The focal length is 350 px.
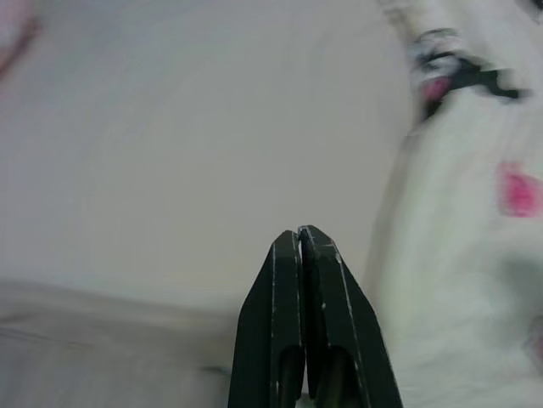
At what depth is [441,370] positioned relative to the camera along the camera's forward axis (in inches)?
12.55

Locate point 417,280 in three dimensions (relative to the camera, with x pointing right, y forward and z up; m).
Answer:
(0.145, 0.346, -0.074)

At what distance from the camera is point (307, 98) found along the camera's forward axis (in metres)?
0.56

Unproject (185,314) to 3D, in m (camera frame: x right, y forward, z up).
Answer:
(-0.100, 0.404, -0.126)

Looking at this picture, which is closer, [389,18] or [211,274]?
[211,274]

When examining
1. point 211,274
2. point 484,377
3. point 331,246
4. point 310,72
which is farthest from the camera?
point 310,72

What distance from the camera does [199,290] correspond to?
1.311 ft

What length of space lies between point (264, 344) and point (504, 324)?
35.4 centimetres

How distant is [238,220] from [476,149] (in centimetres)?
30.3

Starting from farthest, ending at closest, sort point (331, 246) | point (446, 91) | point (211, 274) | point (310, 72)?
point (310, 72), point (446, 91), point (211, 274), point (331, 246)

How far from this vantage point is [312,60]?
63.0 cm

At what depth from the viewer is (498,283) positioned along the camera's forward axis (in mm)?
344

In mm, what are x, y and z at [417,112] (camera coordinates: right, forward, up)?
(223, 532, 141)

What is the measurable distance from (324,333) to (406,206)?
0.36m

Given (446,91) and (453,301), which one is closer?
(453,301)

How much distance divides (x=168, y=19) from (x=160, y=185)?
1.681 feet

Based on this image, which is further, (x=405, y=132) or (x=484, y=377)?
(x=405, y=132)

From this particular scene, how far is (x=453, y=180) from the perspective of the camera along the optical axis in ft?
1.30

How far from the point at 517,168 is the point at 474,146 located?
2.13 inches

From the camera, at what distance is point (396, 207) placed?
41.1 centimetres

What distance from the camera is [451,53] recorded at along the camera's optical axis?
54.2cm

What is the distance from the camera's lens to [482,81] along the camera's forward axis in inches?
19.08

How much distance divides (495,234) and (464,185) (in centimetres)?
6.1
